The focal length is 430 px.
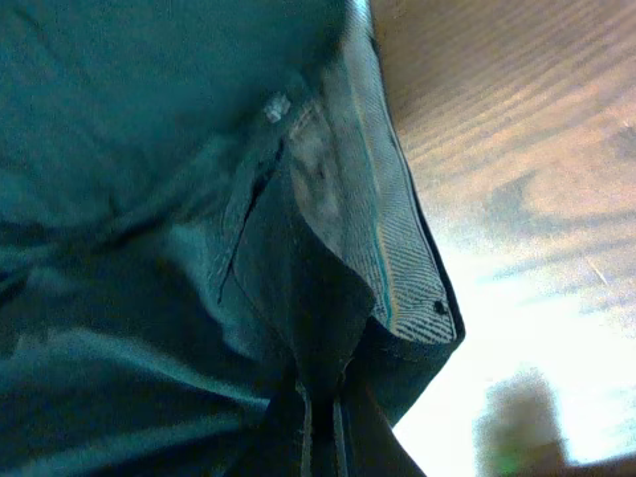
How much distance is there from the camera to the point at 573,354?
0.862ft

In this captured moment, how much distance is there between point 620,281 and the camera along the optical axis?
0.820 ft

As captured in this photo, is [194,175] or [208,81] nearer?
[208,81]

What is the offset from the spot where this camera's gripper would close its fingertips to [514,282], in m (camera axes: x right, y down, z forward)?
(0.123, -0.007, 0.172)

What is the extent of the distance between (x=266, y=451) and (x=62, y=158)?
318 millimetres

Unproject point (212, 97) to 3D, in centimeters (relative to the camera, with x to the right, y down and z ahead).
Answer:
(-7.0, -9.5, 28.7)

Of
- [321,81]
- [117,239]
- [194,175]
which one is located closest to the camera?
[321,81]

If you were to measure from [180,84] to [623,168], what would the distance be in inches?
10.84

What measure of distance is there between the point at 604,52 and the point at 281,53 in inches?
7.41

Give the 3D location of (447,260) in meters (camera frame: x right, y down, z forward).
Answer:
(0.083, 0.014, 0.277)

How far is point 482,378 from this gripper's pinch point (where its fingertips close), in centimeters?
22.2

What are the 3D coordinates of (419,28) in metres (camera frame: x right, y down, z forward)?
(0.063, -0.130, 0.263)

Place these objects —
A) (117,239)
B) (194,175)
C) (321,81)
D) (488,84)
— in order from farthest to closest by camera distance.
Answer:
(117,239) > (194,175) > (321,81) > (488,84)

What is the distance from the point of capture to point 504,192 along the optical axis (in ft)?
0.858

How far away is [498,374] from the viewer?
27.7cm

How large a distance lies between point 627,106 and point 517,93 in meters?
0.058

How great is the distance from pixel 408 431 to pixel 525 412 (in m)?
0.078

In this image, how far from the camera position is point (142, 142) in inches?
11.92

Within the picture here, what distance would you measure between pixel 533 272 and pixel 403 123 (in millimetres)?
122

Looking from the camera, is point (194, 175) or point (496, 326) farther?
point (194, 175)

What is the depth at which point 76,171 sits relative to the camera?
1.029 feet

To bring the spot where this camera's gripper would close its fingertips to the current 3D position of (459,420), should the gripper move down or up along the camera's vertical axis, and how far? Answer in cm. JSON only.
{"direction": "down", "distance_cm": 8.9}

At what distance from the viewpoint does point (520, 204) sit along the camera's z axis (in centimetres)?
26.0

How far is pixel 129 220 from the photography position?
0.326 m

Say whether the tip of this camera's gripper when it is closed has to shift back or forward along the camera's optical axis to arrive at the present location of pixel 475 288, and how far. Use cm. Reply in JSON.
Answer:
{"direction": "forward", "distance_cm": 17.9}

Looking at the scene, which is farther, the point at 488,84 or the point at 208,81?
the point at 208,81

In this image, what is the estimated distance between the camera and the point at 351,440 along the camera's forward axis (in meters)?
0.064
